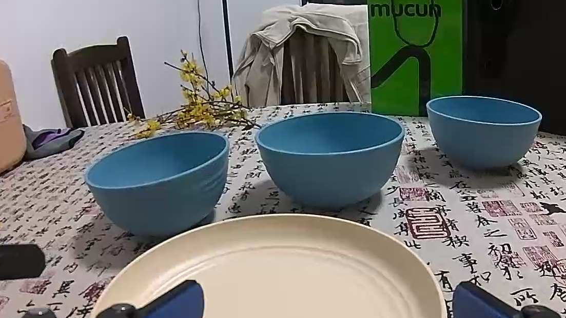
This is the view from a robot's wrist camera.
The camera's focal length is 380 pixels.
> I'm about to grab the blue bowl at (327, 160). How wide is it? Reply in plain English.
Roughly 0.125 metres.
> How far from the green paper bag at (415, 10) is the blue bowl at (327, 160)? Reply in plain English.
Straight line: 0.450 metres.
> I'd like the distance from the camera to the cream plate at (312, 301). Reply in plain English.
Looks like 0.244 metres.
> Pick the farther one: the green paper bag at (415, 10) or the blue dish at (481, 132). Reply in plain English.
The green paper bag is more distant.
